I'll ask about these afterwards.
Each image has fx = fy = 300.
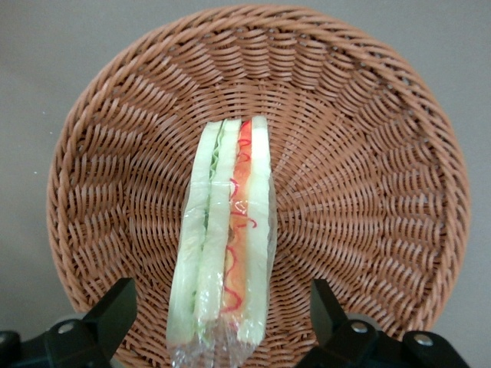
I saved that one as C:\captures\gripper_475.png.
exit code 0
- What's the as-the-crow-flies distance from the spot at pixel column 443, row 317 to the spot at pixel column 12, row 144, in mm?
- 421 millimetres
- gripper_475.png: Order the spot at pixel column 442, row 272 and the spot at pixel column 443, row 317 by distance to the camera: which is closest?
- The spot at pixel column 442, row 272
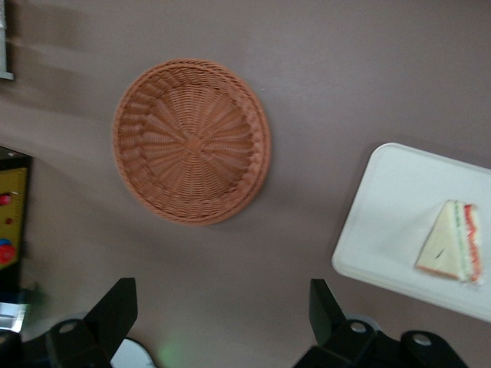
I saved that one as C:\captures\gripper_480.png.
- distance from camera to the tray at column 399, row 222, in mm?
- 552 millimetres
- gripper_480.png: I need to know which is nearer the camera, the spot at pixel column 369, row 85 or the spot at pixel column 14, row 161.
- The spot at pixel column 369, row 85
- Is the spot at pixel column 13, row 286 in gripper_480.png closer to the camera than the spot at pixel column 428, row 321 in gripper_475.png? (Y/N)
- N
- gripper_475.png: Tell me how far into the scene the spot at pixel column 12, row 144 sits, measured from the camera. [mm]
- 260 millimetres
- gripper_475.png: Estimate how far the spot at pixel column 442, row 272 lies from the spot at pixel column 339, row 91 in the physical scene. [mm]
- 146 millimetres
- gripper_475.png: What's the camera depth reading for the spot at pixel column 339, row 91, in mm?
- 219 millimetres
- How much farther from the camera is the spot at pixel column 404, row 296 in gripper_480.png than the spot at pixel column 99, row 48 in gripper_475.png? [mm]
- 335 millimetres
